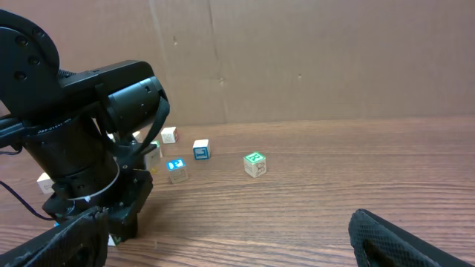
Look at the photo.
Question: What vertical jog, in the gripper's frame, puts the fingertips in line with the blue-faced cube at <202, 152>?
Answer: 17.0cm down.

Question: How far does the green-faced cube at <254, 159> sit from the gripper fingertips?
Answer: 32.5cm.

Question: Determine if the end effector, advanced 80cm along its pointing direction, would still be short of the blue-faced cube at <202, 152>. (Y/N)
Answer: N.

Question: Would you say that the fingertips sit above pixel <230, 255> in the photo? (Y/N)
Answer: Y.

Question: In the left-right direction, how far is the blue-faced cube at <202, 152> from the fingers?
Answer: 7.0cm left.

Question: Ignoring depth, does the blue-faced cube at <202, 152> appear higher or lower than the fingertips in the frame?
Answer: Higher.

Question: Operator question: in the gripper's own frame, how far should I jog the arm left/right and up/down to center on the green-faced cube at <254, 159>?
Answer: 3.2cm right / 14.5cm down.

